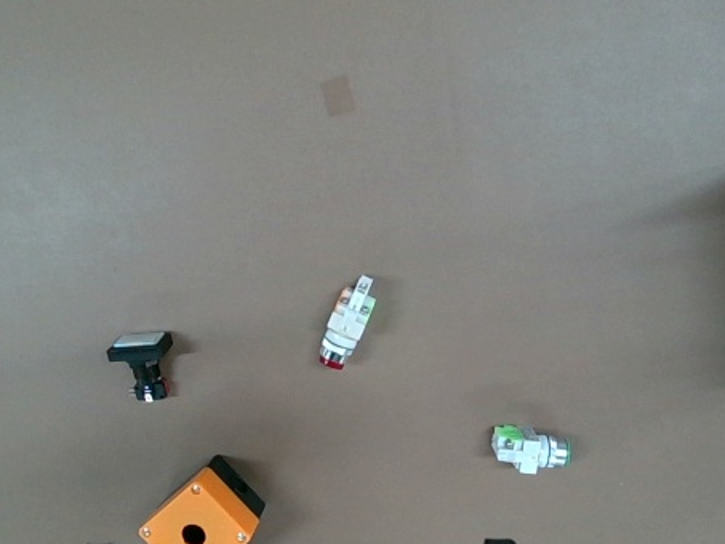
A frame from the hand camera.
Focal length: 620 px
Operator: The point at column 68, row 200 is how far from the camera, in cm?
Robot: 56.2 centimeters
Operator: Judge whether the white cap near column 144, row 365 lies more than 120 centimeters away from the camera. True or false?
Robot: False
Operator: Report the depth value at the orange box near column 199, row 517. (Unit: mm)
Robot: 522 millimeters
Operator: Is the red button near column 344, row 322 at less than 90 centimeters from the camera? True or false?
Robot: True
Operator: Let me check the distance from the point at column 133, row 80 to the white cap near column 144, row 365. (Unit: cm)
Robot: 25.1 centimeters
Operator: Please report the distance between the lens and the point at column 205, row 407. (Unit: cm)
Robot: 57.6 centimeters
